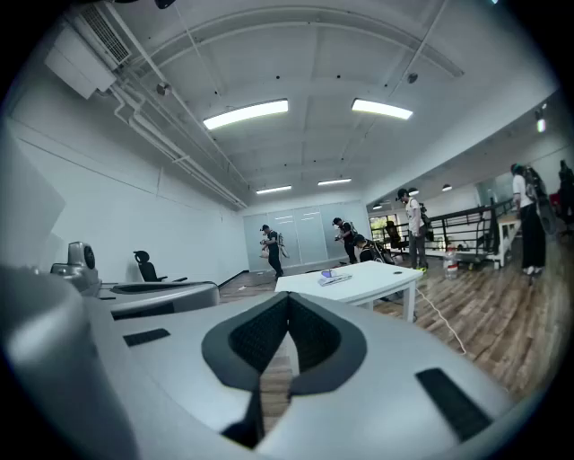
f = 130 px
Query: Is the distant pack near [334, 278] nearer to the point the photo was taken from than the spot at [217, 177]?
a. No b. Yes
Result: b.
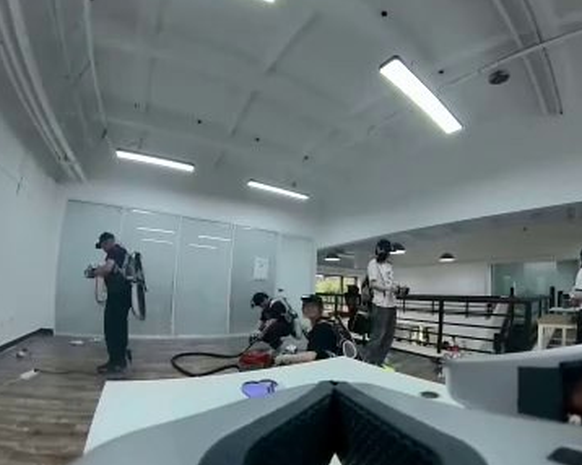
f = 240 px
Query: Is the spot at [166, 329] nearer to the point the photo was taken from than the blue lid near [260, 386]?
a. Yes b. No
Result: b.
